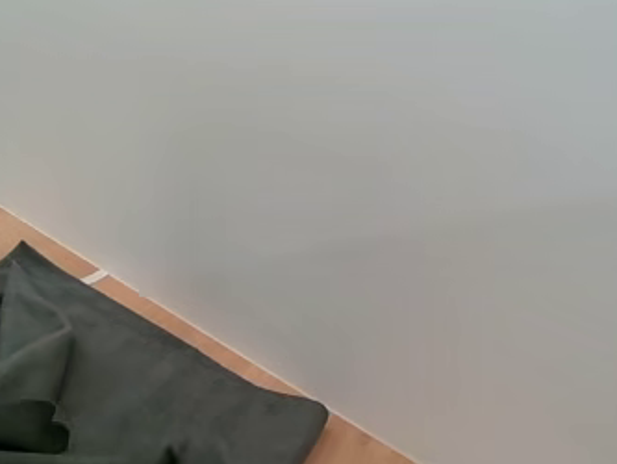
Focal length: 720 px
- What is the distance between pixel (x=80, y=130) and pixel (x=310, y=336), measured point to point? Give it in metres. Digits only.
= 0.321
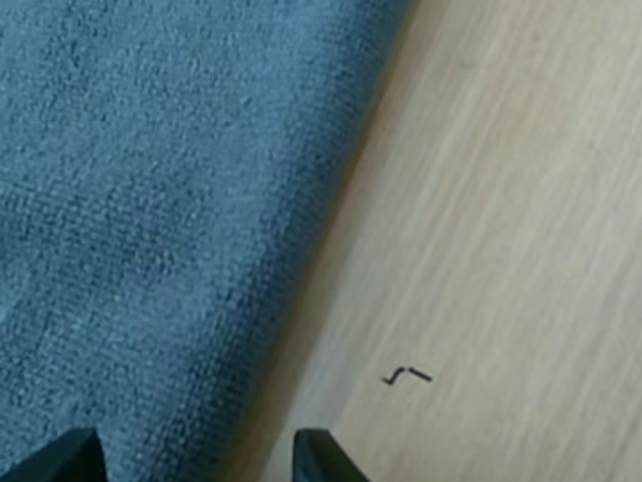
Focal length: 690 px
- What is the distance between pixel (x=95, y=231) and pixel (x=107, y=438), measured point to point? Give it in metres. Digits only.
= 0.050
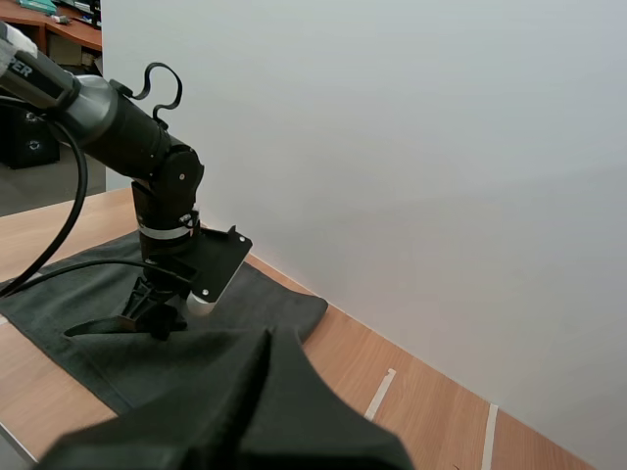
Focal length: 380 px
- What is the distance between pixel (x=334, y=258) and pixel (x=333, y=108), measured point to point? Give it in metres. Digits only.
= 0.249
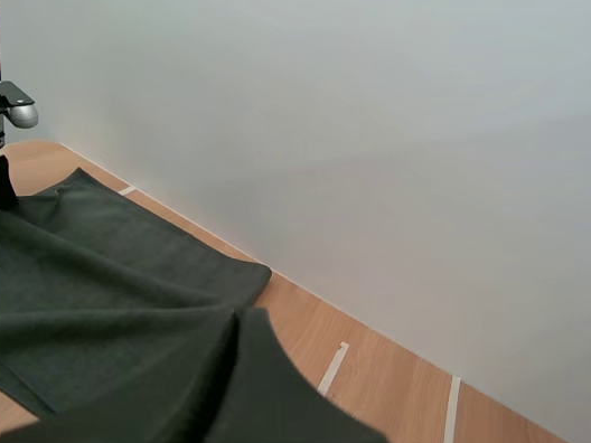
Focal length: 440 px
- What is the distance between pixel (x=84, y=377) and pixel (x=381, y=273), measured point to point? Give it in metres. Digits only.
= 0.394
